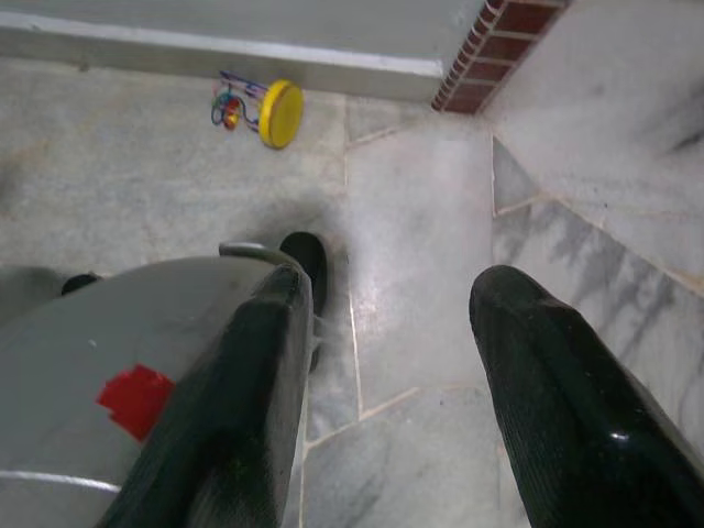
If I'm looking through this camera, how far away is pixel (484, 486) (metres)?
0.638
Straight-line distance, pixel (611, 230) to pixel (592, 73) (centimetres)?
23.5
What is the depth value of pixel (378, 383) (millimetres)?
642
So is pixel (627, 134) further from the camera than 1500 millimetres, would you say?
no
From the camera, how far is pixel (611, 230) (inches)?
26.0
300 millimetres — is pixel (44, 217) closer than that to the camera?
no
